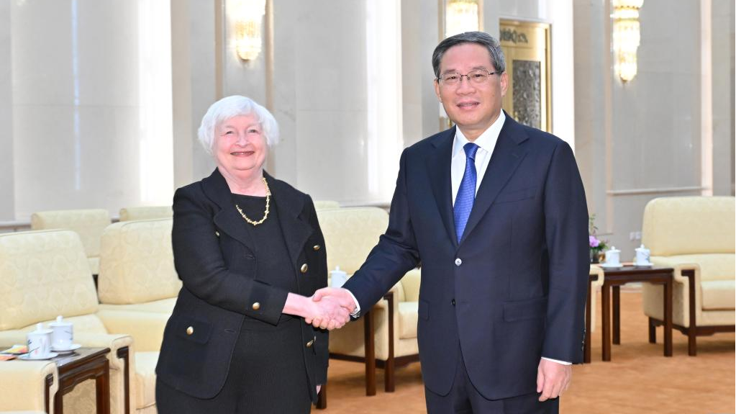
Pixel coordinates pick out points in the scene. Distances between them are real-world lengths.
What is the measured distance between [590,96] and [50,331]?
8687 millimetres

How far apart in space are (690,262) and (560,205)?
5388mm

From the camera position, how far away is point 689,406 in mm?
5473

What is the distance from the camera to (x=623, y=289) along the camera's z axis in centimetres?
1064

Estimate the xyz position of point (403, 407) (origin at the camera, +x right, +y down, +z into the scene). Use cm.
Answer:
(21, 118, 544)

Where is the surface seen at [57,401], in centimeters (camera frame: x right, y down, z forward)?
(-120, 75, 358)

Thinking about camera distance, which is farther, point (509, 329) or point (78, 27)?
point (78, 27)

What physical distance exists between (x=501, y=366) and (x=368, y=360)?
335 cm

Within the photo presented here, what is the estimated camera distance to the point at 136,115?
8.34 m

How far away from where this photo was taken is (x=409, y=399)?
563 cm

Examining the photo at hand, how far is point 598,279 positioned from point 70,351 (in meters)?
4.19

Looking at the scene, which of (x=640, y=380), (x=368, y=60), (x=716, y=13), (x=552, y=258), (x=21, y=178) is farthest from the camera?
(x=716, y=13)

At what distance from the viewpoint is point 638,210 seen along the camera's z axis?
11.8 meters

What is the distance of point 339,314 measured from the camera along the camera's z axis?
2785 mm

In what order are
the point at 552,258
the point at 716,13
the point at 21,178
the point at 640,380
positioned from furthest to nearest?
the point at 716,13 → the point at 21,178 → the point at 640,380 → the point at 552,258

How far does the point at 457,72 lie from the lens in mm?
2590

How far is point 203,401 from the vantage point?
262 centimetres

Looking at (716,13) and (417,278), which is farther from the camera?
(716,13)

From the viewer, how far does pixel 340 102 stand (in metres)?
9.61

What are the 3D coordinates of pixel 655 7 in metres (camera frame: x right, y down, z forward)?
(3.71, -2.58, 11.95)

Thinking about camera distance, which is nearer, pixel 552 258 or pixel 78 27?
pixel 552 258

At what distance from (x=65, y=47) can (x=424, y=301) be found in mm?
6098

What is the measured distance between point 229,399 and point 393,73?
25.2 ft
